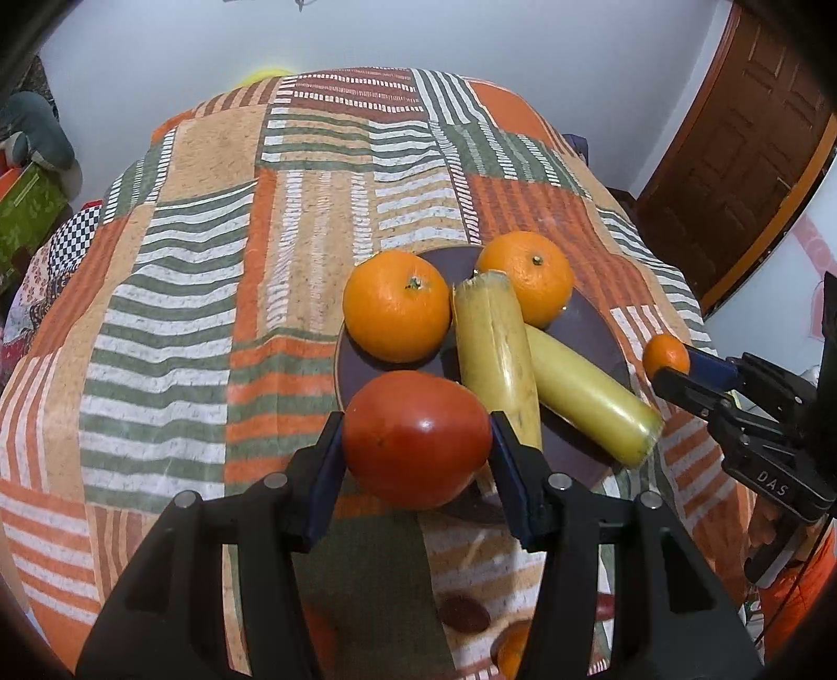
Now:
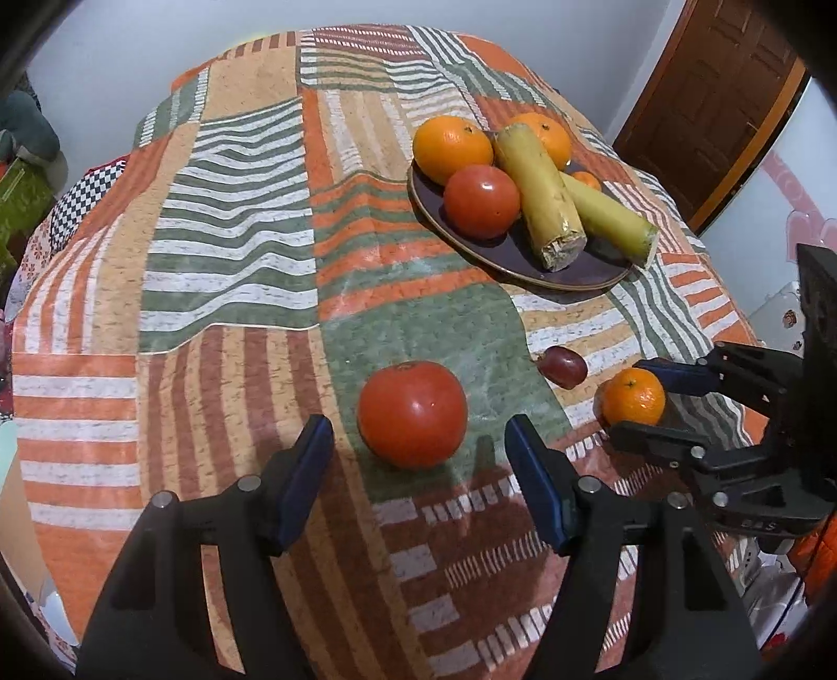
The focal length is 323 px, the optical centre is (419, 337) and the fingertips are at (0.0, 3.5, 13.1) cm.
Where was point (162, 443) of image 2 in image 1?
[111, 582]
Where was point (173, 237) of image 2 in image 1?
[100, 394]
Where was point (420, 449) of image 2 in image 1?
out of view
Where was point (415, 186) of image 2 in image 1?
[340, 358]
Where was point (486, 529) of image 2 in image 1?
out of view
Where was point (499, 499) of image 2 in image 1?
out of view
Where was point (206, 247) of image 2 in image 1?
[130, 408]
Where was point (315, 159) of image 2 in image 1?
[247, 290]
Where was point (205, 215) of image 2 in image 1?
[133, 359]
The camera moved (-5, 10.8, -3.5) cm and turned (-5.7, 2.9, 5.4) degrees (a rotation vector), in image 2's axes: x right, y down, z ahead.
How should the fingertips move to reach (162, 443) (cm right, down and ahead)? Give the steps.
Match in image 1: (111, 582)
Lens distortion: too large to triangulate
Estimated depth: about 11.6 cm
Right of the camera: about -12.8 cm
Down from the camera: about 5.3 cm
Offset = (right, down, depth) - fingertips = (-12.8, 5.3, 11.6) - (0.0, 3.5, 13.1) = (-12.8, 1.8, -1.5) cm
If I closed now, would that point be between the fingertips? no
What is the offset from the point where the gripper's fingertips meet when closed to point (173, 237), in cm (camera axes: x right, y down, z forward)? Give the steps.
Match in image 1: (100, 394)
Lens distortion: too large to triangulate
Estimated depth: about 15.7 cm
Right of the camera: about -16.0 cm
Down from the camera: about -6.5 cm
Offset = (right, down, depth) - fingertips = (-16.0, -6.5, 15.7) - (0.0, 3.5, 13.1) = (-16.0, -10.0, 2.6) cm
If I closed now, would that point be between the fingertips? no
